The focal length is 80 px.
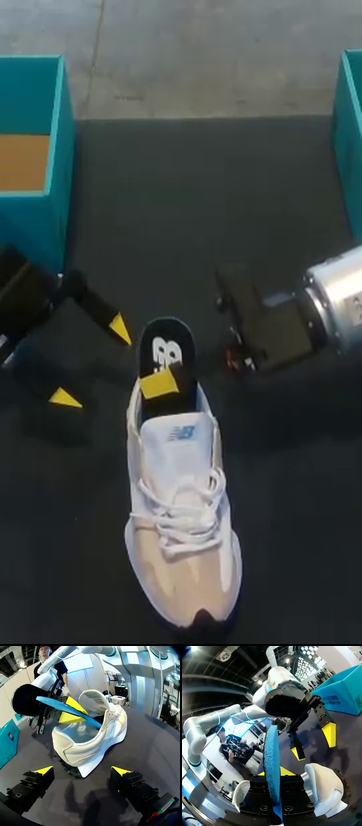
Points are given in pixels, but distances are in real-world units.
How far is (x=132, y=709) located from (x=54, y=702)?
0.412 m

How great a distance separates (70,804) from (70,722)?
0.176 meters

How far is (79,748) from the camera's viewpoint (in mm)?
137

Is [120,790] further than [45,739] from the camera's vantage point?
No

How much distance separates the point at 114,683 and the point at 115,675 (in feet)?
1.200

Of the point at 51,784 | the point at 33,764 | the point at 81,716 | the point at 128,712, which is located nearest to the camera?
the point at 81,716

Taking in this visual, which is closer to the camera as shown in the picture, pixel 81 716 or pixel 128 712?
pixel 81 716

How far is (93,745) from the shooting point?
146 millimetres

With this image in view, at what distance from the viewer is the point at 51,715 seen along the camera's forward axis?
14.1 cm

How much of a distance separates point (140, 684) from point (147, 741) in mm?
518

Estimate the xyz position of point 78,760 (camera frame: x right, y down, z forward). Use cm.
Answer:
(-2.2, 5.0, 15.2)

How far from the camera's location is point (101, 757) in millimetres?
186

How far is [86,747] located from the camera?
5.55 inches

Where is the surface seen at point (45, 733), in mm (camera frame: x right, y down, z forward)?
(-218, -13, 351)

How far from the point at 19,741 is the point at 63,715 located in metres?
0.477

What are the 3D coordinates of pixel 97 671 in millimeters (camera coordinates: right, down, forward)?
(320, -2180, 1993)

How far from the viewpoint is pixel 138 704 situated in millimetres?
564

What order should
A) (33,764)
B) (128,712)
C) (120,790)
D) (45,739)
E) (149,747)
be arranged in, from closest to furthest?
1. (120,790)
2. (149,747)
3. (33,764)
4. (45,739)
5. (128,712)

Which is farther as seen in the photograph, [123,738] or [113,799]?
[123,738]

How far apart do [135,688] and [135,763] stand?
25.26 inches

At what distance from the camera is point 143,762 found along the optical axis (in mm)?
169

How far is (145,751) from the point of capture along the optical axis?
191 mm

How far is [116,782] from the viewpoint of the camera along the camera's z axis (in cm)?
8.2
